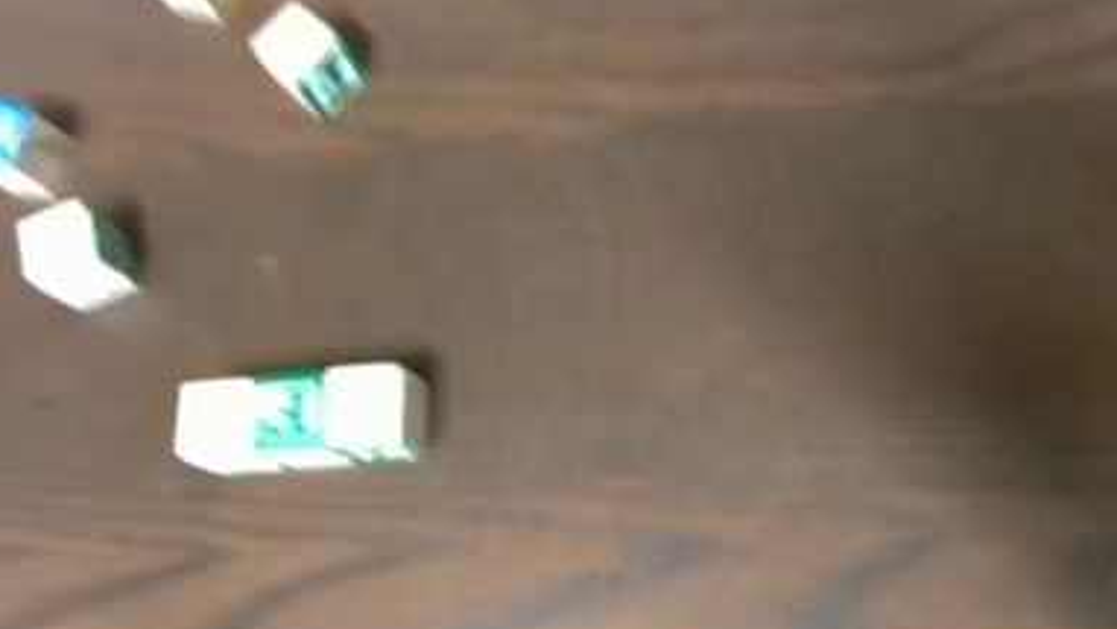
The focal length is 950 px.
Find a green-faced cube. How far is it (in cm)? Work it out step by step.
Position in the image: (296, 419)
Opposite edges: (178, 428), (426, 410)
Size in the image = √((426 − 178)² + (428 − 410)²) = 249 px
Actual size ≈ 9.7 cm
Depth = focal length × actual size / size in the image = 950 × 9.7 / 249 = 37.0 cm
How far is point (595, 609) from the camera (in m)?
0.36
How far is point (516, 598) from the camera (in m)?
0.36
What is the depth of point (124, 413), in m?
0.41
